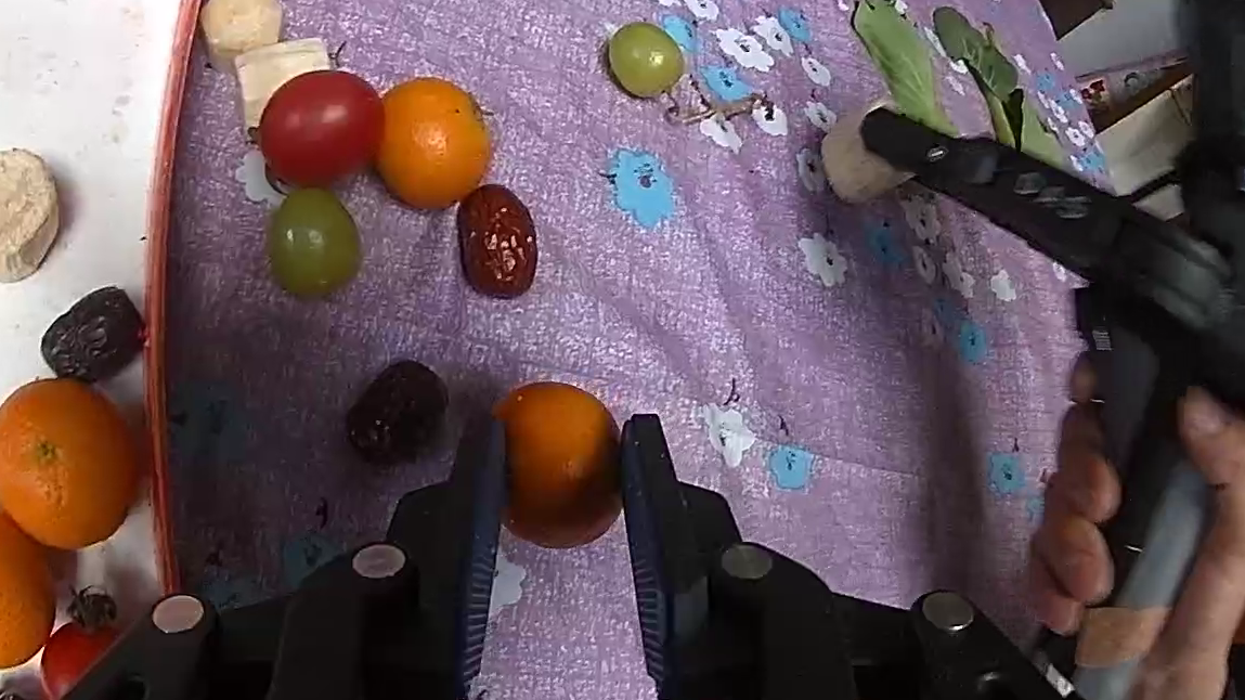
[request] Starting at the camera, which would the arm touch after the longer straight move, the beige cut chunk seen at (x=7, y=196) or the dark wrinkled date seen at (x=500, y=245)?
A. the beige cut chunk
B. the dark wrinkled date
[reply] B.
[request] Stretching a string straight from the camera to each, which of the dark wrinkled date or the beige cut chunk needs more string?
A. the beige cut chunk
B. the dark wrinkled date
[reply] B.
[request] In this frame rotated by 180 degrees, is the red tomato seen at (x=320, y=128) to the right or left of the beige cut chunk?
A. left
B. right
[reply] A.
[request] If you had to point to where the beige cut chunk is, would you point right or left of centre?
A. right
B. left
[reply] B.
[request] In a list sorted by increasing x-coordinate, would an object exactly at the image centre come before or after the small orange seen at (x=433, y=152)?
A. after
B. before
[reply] A.
